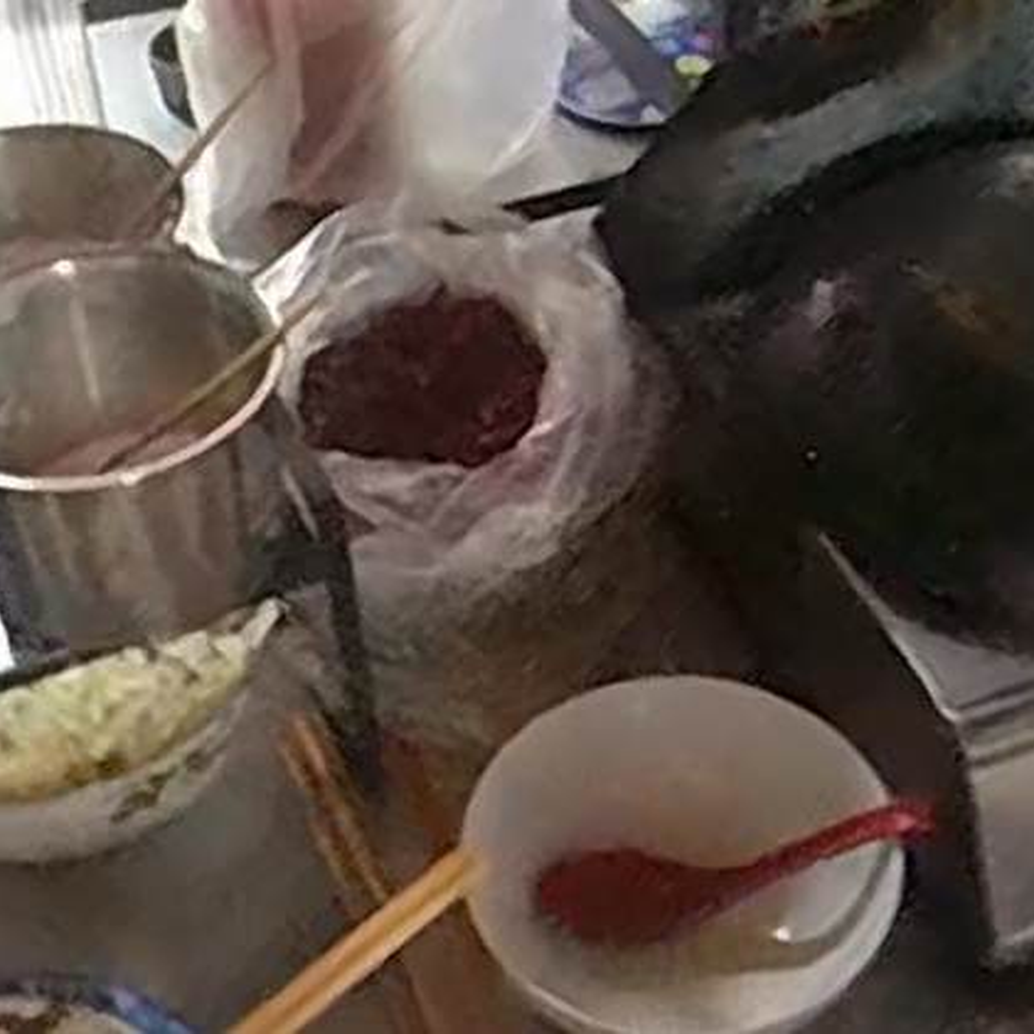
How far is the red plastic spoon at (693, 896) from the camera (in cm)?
70.5
